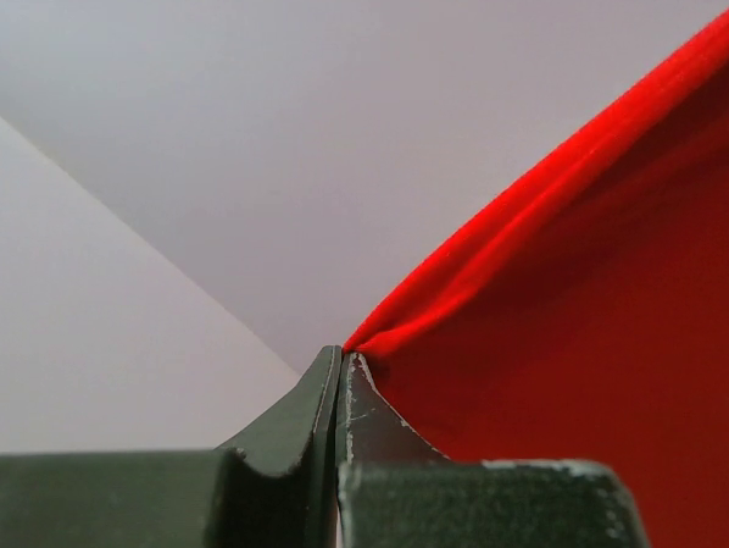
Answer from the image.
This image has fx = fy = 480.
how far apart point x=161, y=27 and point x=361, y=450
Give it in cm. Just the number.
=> 58.3
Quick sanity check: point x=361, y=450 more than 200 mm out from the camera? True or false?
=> false
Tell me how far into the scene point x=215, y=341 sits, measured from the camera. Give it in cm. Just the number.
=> 63.7
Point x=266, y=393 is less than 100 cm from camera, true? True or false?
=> true
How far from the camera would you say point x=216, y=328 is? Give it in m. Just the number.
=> 0.656
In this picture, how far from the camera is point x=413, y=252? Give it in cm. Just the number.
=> 68.7
